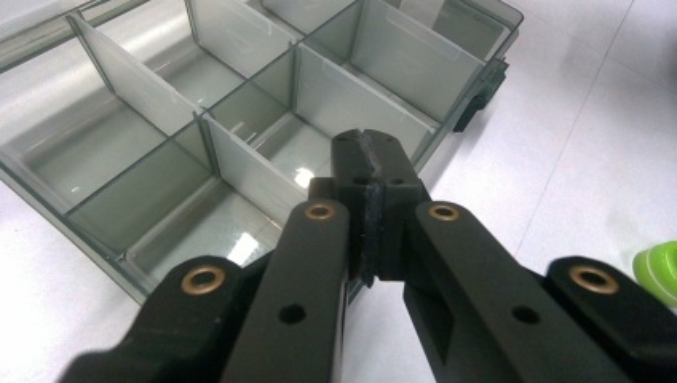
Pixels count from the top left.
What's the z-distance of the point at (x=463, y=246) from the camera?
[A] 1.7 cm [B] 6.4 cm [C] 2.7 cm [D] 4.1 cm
B

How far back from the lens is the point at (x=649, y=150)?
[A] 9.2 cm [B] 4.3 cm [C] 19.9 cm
C

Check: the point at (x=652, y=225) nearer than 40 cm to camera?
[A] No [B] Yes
B

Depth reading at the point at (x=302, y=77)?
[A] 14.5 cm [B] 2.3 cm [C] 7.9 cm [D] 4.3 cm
A

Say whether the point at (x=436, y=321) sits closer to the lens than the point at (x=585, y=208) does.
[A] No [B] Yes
B

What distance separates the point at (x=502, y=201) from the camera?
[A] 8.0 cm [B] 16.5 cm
B

